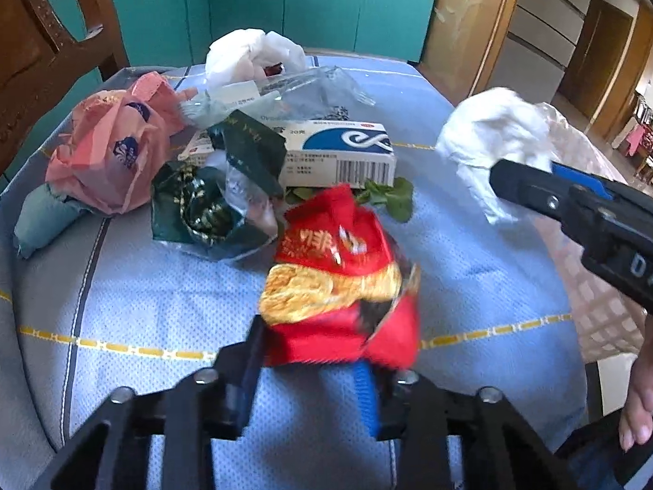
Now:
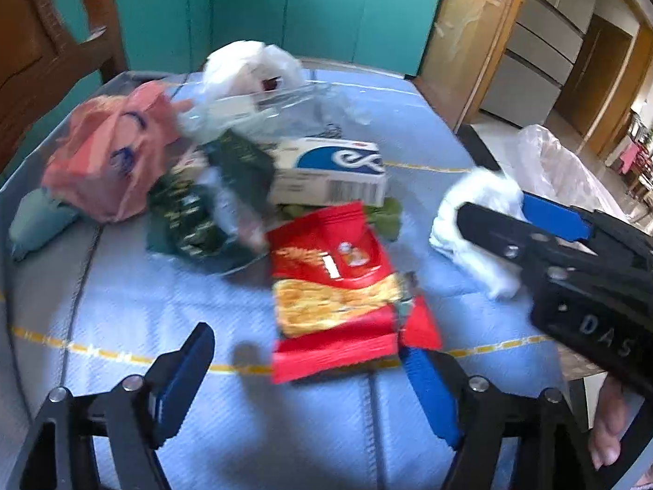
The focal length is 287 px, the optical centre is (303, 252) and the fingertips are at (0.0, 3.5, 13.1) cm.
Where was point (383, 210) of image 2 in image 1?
[394, 191]
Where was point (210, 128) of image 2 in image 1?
[215, 113]
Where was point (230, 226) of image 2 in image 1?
[240, 208]
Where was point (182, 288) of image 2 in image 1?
[191, 277]
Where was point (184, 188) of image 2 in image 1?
[190, 172]
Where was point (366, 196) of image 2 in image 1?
[376, 176]
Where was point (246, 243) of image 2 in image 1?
[258, 224]
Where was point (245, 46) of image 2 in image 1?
[246, 34]
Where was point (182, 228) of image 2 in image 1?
[191, 212]
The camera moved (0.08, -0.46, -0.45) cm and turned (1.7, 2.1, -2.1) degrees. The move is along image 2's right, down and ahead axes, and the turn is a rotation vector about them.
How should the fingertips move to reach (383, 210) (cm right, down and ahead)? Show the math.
Match in image 1: (394, 191)
Lens distortion: small
Corrected for the turn = (394, 191) rotated by (-1.7, -2.1, 2.1) degrees = (384, 204)
Disparity in y = 204 − 210 = -6 px, too small to triangulate
Estimated depth ≈ 17.7 cm
Right of the camera ≈ 5.1 cm
Down from the camera ≈ -2.6 cm
Offset = (right, down, depth) − fingertips = (5.1, -2.6, 17.7) − (0.0, 3.5, 13.1) = (5.1, -6.1, 4.6) cm
Between the fingers? no
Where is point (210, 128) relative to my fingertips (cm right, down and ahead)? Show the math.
Match in image 1: (215, 113)
Lens distortion: too large to triangulate
Estimated depth ≈ 15.0 cm
Right of the camera ≈ -5.4 cm
Down from the camera ≈ -7.2 cm
Offset = (right, down, depth) − fingertips = (-5.4, -7.2, 15.0) − (0.0, 3.5, 13.1) = (-5.4, -10.7, 1.9) cm
Between the fingers? no
